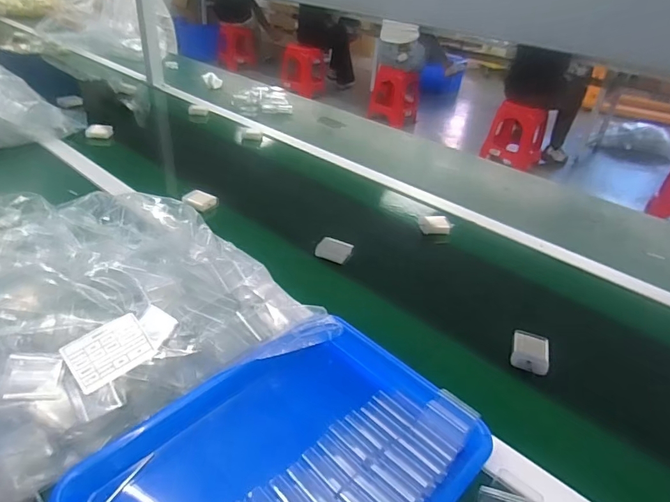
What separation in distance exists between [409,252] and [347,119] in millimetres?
615

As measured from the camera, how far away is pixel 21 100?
0.917 m

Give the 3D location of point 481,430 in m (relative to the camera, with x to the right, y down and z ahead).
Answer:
(0.143, 0.175, 0.439)

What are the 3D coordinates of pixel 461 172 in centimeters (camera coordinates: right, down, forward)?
(31.6, -19.7, 112.2)

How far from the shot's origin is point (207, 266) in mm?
526

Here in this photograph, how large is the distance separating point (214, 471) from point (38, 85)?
2.506 m

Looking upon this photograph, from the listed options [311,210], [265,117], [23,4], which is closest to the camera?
[311,210]

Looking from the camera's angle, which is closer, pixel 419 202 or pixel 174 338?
pixel 174 338

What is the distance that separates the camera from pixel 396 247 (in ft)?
2.689

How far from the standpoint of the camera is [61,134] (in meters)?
0.995

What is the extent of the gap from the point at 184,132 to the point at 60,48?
670mm

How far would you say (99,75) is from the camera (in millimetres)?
1824

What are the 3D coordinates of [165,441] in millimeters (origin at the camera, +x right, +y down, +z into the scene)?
(-165, 185, 436)

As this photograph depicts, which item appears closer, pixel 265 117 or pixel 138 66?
pixel 265 117

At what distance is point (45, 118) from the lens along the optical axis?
37.55 inches

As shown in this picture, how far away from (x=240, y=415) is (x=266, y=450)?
0.154ft

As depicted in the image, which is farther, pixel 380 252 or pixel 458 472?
pixel 380 252

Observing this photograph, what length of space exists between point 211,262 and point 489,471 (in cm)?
36.8

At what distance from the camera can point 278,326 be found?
0.523 metres

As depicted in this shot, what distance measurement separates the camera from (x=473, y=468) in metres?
0.411

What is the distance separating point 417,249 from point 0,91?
0.884 m

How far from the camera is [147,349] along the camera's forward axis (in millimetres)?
432

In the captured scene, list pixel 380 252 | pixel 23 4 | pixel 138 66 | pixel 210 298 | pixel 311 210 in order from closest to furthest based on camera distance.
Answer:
pixel 210 298
pixel 380 252
pixel 311 210
pixel 138 66
pixel 23 4
